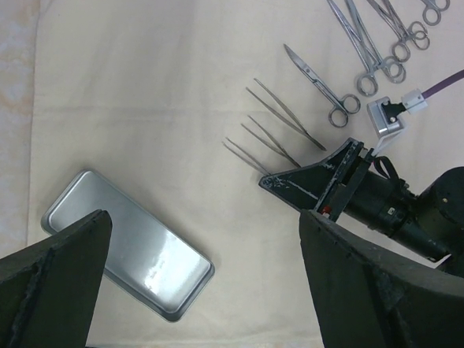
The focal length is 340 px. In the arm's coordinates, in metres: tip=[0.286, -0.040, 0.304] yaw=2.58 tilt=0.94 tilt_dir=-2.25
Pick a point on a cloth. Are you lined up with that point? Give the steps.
Cloth: at (153, 51)
Where the gripper would land if it went straight down: (169, 204)
Error right in the image ≈ -0.022 m
Error up in the image ≈ 0.192 m
Image right, in the arm's axes = (cos(yaw), sin(yaw)) = (cos(2.58), sin(2.58)) = (-0.846, 0.533)
Image up, in the arm's axes = (-sin(yaw), cos(yaw)) = (-0.533, -0.846)
Move = error right × image right + error up × image up = -0.022 × (-0.846, 0.533) + 0.192 × (-0.533, -0.846) = (-0.084, -0.174) m
Target = tip + move = (0.286, -0.040) + (-0.084, -0.174) = (0.202, -0.214) m
Distance to move = √((-0.084)² + (-0.174)²) = 0.193 m
Lined up (within 0.02 m)? 0.193 ≥ 0.02, so no
